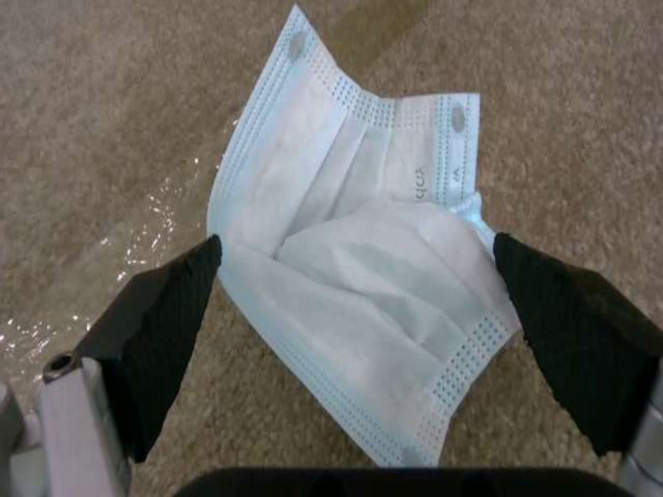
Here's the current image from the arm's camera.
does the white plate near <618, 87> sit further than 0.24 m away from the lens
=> I can't find the white plate in this picture.
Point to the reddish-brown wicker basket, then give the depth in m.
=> The camera can't see the reddish-brown wicker basket from here.
